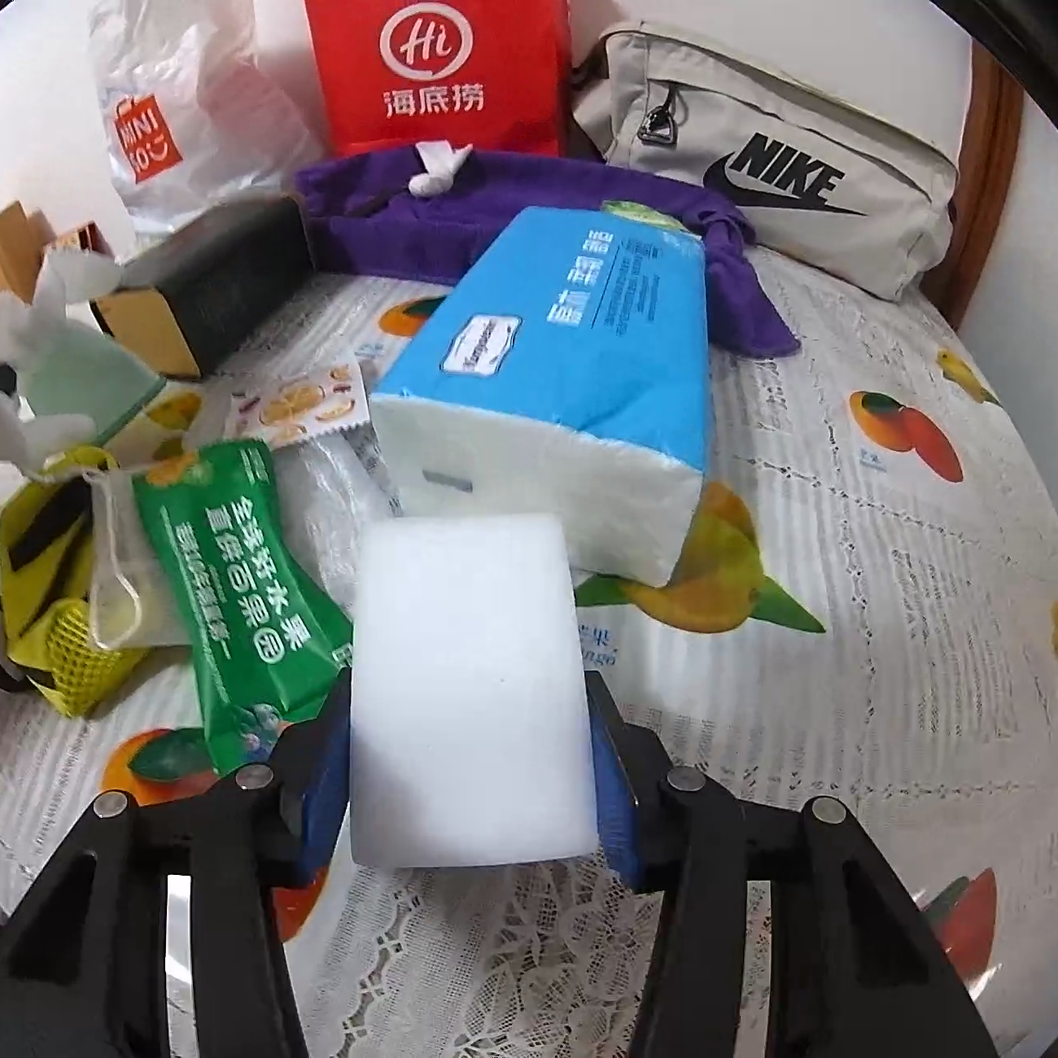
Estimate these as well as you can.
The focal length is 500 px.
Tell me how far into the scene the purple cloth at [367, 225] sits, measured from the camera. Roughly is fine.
About 24 cm.

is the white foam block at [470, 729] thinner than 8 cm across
Yes.

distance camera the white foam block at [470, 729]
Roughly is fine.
About 10 cm.

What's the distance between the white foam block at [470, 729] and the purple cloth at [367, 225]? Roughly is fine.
About 28 cm.

